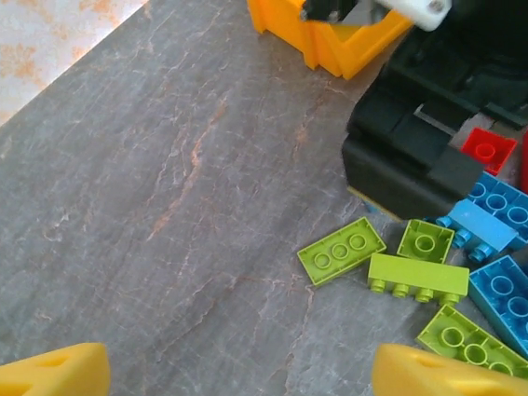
From the camera's view, which of right or left makes the statement 'the lime green lego at <345, 249> lies to the ___ of the clamped lime brick at <426, 241>' untrue?
[A] left [B] right
[B] right
After turning the printed photo 360 degrees, which side of the lime green lego at <345, 249> is the clamped lime brick at <426, 241> on, left or right?
[A] right [B] left
[A] right
